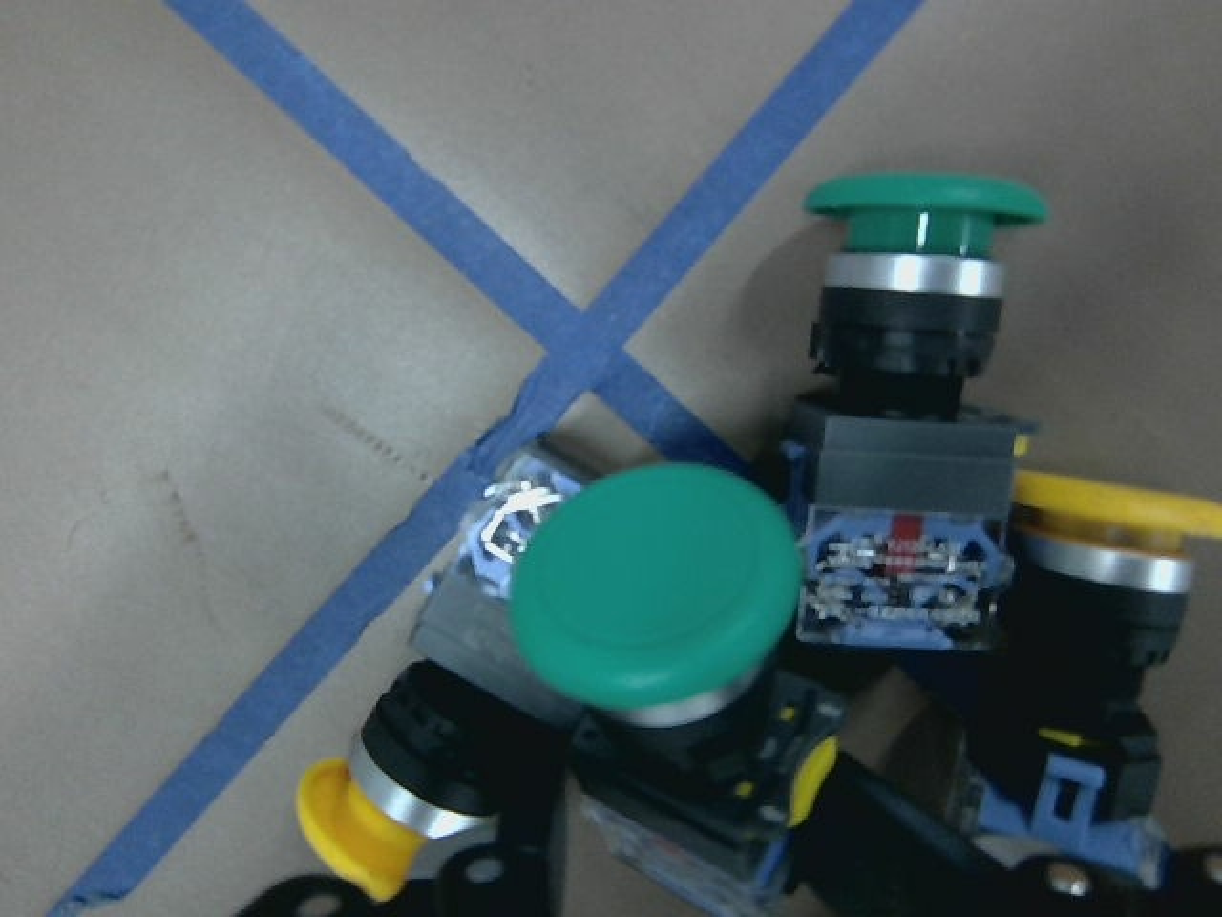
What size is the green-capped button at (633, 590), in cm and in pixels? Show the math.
Physical span ≈ 3.7 cm
Endpoints: (513, 620), (795, 550)
Span in pixels = √((795 - 513)² + (620 - 550)²) = 291 px
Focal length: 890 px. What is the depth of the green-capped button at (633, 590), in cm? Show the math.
Distance from the camera = focal length · physical span / span in pixels = 890 · 3.7 / 291 = 11.3 cm
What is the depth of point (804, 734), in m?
0.13
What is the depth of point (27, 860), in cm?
18.1
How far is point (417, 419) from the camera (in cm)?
17.1
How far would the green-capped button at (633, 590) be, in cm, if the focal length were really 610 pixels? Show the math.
Distance from the camera = focal length · physical span / span in pixels = 610 · 3.7 / 291 = 7.8 cm
